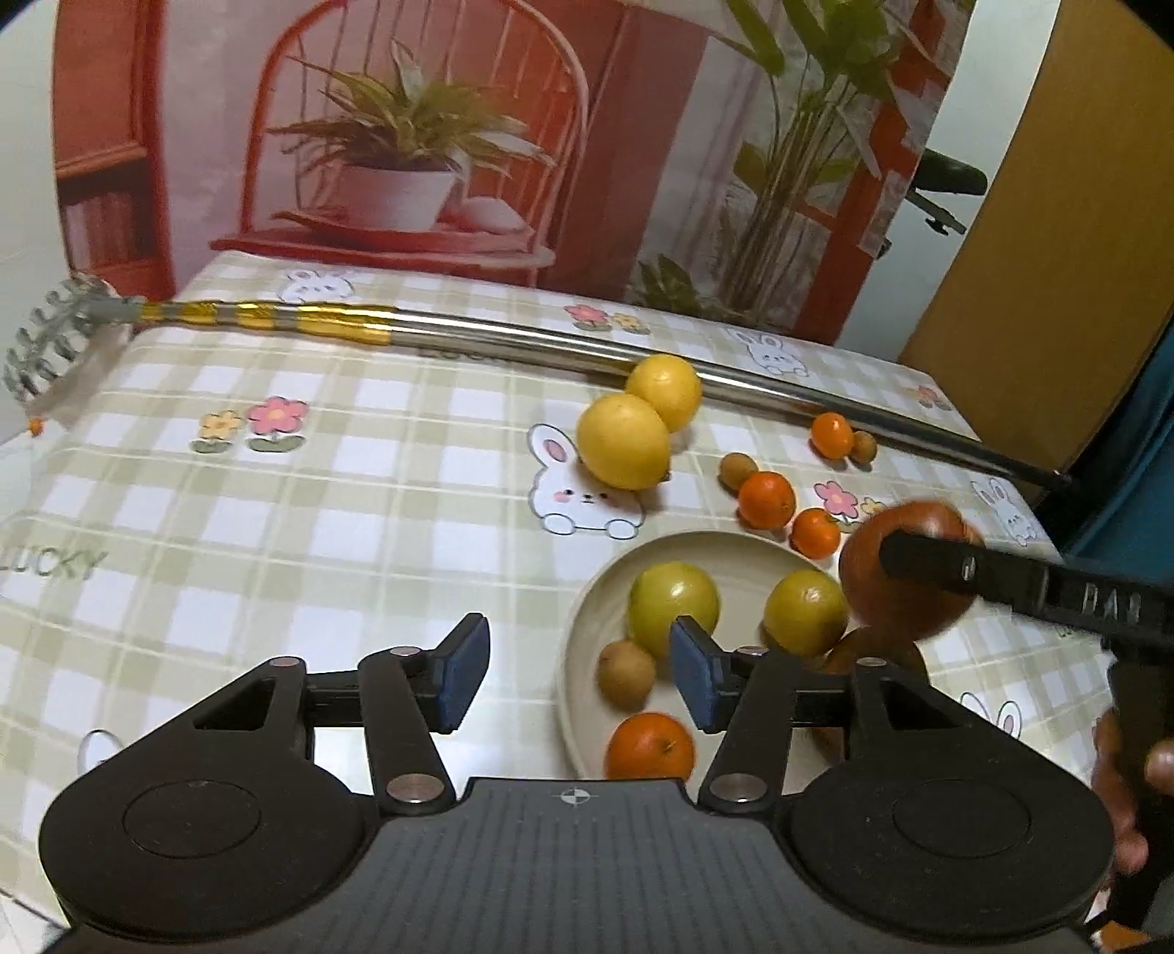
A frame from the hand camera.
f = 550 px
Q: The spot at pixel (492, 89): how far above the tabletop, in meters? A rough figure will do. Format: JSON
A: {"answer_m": 0.18}
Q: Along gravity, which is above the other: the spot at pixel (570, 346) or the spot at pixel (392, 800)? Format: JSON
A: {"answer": "spot at pixel (392, 800)"}
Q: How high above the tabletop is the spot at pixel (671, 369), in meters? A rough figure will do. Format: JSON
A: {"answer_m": 0.05}
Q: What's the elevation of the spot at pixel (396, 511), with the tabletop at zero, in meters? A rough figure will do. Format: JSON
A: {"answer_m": 0.00}
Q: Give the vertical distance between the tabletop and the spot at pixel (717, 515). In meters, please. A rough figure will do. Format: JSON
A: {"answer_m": 0.00}
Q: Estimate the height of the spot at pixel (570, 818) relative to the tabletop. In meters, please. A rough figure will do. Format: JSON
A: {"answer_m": 0.17}
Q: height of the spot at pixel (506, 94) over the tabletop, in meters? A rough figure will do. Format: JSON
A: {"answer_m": 0.17}
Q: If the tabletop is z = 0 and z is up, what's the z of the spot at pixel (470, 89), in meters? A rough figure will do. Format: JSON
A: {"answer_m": 0.18}
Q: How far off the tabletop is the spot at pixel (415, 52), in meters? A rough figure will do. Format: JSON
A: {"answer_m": 0.22}
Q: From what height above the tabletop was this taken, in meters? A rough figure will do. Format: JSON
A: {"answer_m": 0.24}
